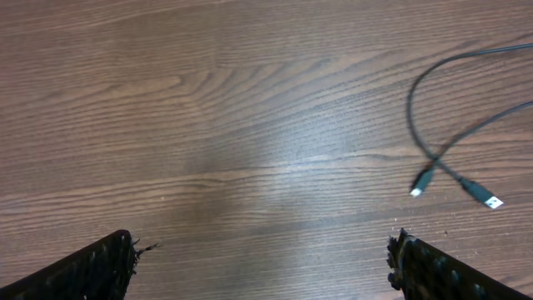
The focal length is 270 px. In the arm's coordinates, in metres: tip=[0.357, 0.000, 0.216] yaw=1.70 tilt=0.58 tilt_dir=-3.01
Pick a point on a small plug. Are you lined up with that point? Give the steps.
Small plug: pixel (475, 188)
Where the gripper would land: (266, 202)
Gap right in the image ≈ 0.246 m
Gap up in the image ≈ 0.017 m
Image right, in the arm's axes = (cos(yaw), sin(yaw)) = (cos(1.70), sin(1.70)) = (-0.129, 0.992)
Image up, in the arm's axes = (-sin(yaw), cos(yaw)) = (-0.992, -0.129)
Move = gap right * image right + gap up * image up = 0.246 * (-0.129, 0.992) + 0.017 * (-0.992, -0.129) = (-0.049, 0.242) m
New position = tip + move = (0.357, 0.000) + (-0.049, 0.242) = (0.308, 0.242) m
Distance to move = sqrt((-0.049)^2 + 0.242^2) = 0.247 m
Lined up (within 0.02 m)? 0.247 >= 0.02, so no
